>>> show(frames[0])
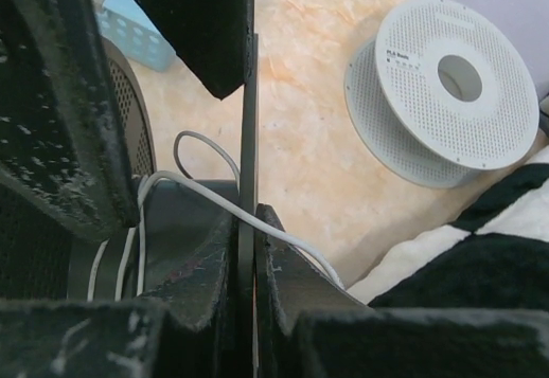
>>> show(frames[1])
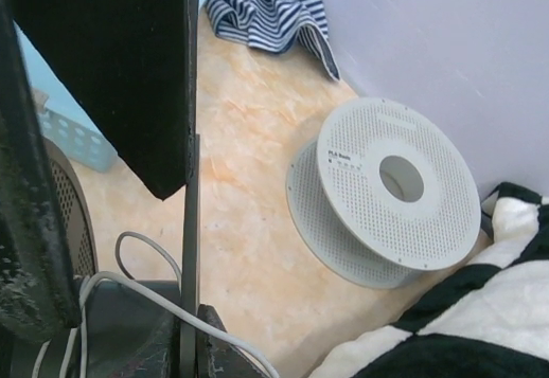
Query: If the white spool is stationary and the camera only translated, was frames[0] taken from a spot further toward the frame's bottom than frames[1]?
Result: yes
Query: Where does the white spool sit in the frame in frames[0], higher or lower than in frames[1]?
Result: higher
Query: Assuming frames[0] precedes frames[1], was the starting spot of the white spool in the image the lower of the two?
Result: no
